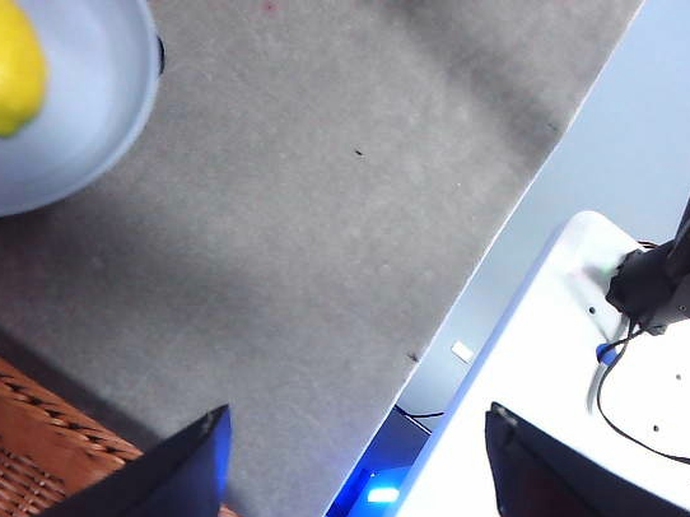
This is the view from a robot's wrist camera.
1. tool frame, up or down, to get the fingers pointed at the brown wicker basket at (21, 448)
Go down.
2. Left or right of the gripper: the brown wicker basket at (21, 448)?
My answer: left.
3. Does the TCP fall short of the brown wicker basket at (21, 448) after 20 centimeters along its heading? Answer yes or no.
No
